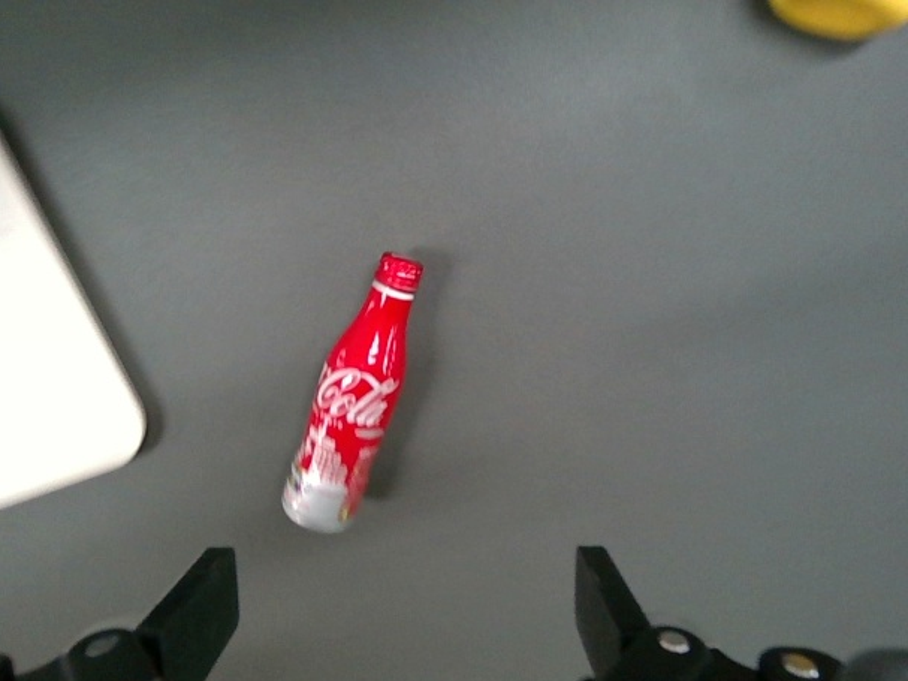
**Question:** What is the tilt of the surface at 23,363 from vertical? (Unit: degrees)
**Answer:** Approximately 89°

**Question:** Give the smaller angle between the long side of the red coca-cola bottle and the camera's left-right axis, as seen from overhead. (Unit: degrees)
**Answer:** Approximately 70°

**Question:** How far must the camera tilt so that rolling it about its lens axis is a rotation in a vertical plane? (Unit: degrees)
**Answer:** Approximately 76°

